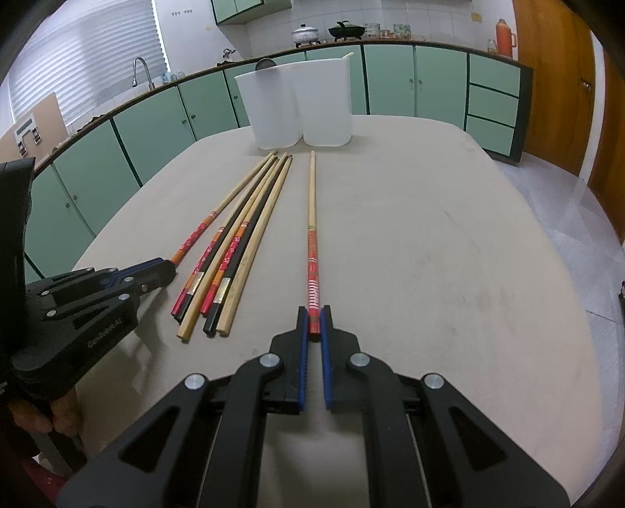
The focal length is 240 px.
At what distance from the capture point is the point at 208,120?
1.38m

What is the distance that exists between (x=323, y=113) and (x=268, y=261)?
212mm

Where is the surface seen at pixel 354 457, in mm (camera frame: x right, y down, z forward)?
(18, 88, 76)

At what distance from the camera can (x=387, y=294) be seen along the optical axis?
134 mm

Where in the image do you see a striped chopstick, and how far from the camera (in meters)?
(311,218), 0.187 meters

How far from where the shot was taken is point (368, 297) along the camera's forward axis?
13.4 centimetres

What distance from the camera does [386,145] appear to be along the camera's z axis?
28.1cm

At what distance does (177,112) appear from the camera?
1.14 meters

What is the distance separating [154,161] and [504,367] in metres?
1.67

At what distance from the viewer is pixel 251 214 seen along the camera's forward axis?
0.20 m

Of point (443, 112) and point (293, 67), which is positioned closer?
point (293, 67)

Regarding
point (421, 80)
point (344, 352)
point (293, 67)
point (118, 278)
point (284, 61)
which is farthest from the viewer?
point (284, 61)

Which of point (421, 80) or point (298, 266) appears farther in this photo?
point (421, 80)

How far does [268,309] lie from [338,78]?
0.27 m

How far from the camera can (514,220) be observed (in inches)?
6.19

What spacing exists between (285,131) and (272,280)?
242 mm

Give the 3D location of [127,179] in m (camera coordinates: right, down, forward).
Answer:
(-1.110, -0.458, 1.052)

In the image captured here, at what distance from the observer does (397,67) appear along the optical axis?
1168mm
